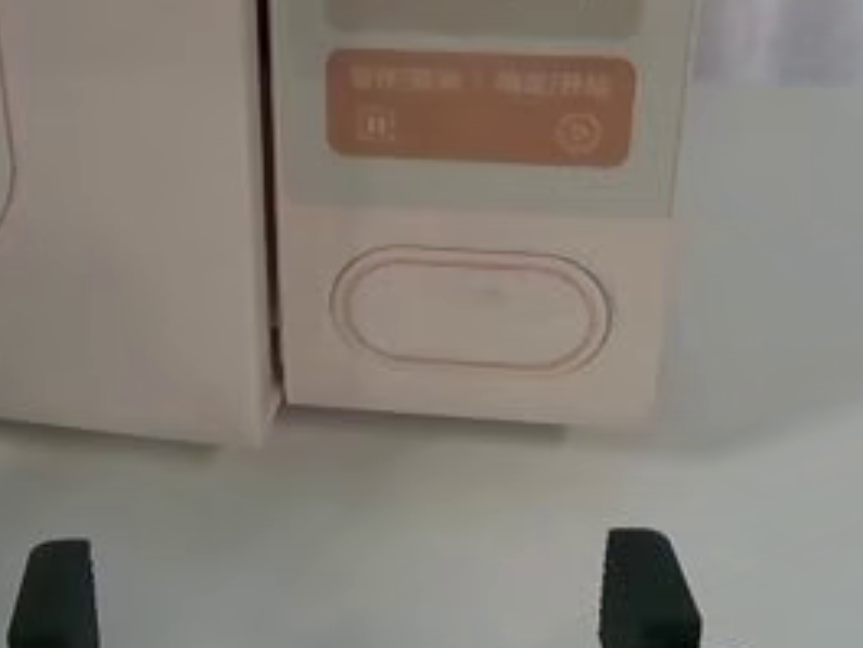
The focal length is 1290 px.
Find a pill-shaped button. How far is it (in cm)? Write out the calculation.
Pixel: (470, 317)
Opposite edges: (333, 303), (606, 316)
Apparent span = √((606 − 333)² + (316 − 303)²) = 273 px
Actual span ≈ 5.7 cm
Distance = focal length × actual span ÷ apparent span = 1290 × 5.7 ÷ 273 = 26.9 cm
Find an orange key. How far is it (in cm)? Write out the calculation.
Pixel: (483, 109)
Opposite edges: (326, 103), (631, 113)
Apparent span = √((631 − 326)² + (113 − 103)²) = 305 px
Actual span ≈ 5.9 cm
Distance = focal length × actual span ÷ apparent span = 1290 × 5.9 ÷ 305 = 25.0 cm
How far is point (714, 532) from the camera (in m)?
0.268
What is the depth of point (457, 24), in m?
0.242
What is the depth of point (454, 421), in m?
0.302
